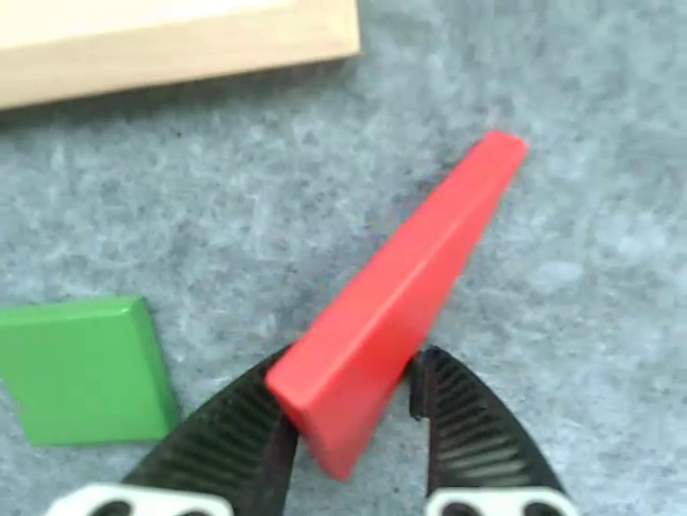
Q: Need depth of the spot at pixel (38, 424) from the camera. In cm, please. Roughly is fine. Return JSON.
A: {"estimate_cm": 12}
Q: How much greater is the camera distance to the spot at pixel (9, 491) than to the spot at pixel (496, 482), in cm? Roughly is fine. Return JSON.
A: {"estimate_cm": 6}
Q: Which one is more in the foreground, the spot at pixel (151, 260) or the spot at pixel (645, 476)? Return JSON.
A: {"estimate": "spot at pixel (151, 260)"}
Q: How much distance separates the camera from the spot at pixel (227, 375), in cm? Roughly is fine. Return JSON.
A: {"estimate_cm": 12}
